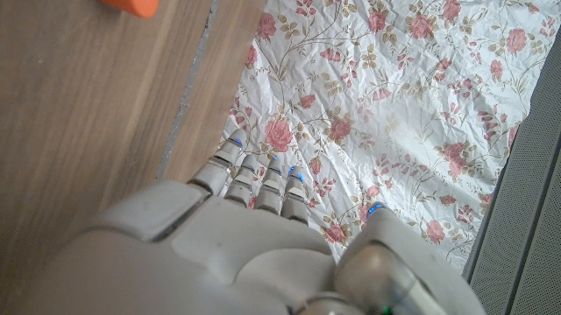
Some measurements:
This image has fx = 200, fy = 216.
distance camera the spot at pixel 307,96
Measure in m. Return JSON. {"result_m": 0.536}
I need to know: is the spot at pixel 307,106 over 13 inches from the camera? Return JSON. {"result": true}
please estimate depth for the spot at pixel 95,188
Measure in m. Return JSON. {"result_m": 0.162}
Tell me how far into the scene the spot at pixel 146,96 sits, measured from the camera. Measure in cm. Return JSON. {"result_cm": 18.5}
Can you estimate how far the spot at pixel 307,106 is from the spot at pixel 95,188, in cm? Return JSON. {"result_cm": 46.8}
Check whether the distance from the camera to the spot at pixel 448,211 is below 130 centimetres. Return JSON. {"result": true}
